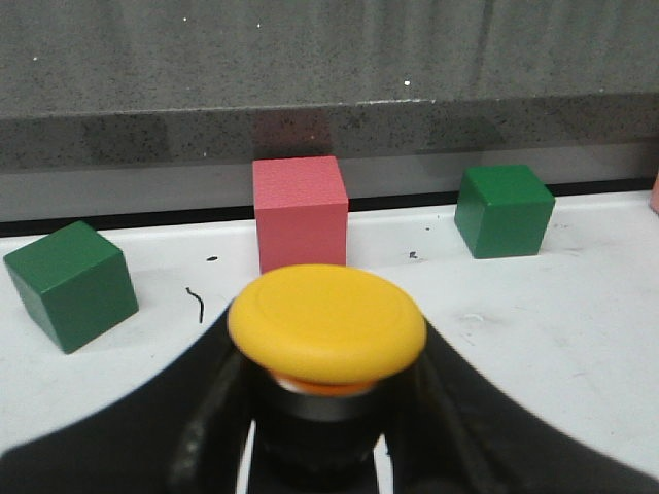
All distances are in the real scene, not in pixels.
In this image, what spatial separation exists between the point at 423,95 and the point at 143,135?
0.200 meters

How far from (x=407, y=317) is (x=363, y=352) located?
0.015m

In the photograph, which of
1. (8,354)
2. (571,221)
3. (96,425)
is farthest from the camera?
(571,221)

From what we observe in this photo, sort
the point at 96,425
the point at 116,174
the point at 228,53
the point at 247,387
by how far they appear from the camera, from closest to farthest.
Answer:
the point at 96,425 → the point at 247,387 → the point at 116,174 → the point at 228,53

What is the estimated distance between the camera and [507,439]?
6.9cm

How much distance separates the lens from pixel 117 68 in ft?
1.311

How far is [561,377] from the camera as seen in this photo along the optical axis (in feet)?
0.943

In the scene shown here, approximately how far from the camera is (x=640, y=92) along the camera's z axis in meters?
0.378

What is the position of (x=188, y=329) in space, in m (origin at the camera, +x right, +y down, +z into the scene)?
(-0.086, 0.065, 0.310)

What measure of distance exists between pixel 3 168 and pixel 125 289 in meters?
0.138

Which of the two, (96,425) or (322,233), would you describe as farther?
(322,233)

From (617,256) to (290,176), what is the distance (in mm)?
245

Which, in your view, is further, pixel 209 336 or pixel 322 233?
pixel 322 233

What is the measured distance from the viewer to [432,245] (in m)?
0.379

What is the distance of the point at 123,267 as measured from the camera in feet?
0.975

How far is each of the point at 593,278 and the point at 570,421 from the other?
123 millimetres

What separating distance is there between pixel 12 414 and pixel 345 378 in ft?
0.831

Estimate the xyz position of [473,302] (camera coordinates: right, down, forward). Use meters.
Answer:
(0.094, 0.051, 0.333)

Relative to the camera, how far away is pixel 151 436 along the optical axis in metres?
0.063

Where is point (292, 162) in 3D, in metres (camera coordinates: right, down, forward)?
(-0.026, -0.044, 0.356)

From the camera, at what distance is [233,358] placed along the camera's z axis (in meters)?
0.091

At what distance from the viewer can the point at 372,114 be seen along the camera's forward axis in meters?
0.360

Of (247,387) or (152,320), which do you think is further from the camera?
(152,320)
